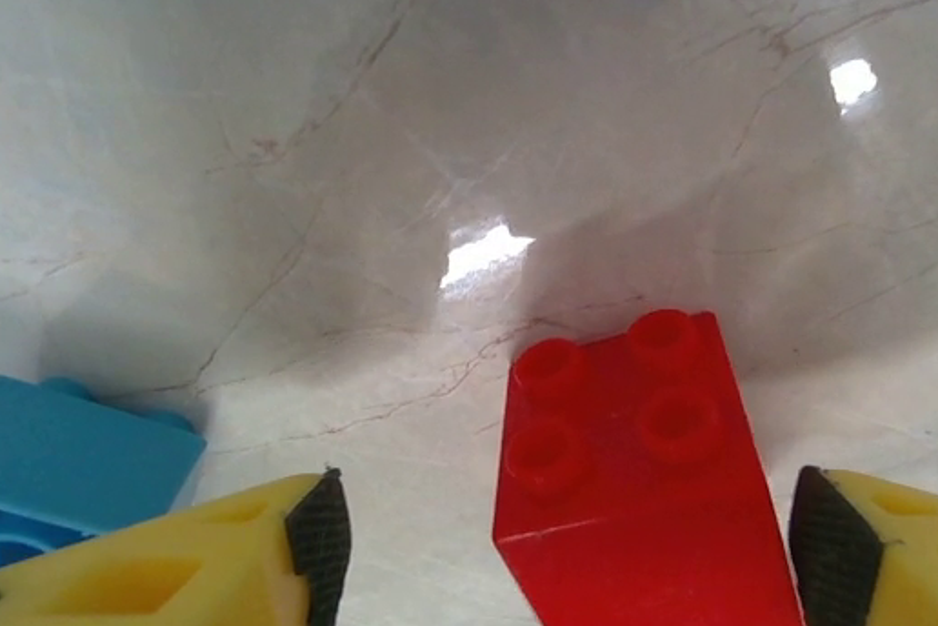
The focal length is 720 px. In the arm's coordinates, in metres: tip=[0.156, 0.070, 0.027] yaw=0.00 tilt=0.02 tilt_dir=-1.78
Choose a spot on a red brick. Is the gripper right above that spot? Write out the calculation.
Red brick: at (629, 437)
Spot straight below the gripper: (568, 508)
Error right in the image ≈ 0.007 m
Error up in the image ≈ 0.013 m
Image right, in the arm's axes = (cos(yaw), sin(yaw)) = (cos(0.00), sin(0.00)) = (1.000, 0.000)
Image up, in the arm's axes = (-sin(yaw), cos(yaw)) = (0.000, 1.000)
Move = error right × image right + error up × image up = 0.007 × (1.000, 0.000) + 0.013 × (0.000, 1.000) = (0.007, 0.013) m
Goal = tip + move = (0.156, 0.070) + (0.007, 0.013) = (0.163, 0.083) m
Distance to move = √(0.007² + 0.013²) = 0.015 m
Lined up (within 0.02 m)? 0.015 < 0.02, so yes
